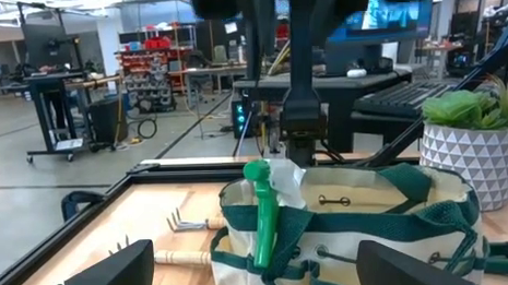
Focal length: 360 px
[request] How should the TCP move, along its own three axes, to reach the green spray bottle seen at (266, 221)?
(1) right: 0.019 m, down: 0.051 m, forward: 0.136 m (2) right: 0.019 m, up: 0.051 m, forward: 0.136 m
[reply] 1
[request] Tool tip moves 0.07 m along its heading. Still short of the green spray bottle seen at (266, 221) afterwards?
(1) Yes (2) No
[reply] 1
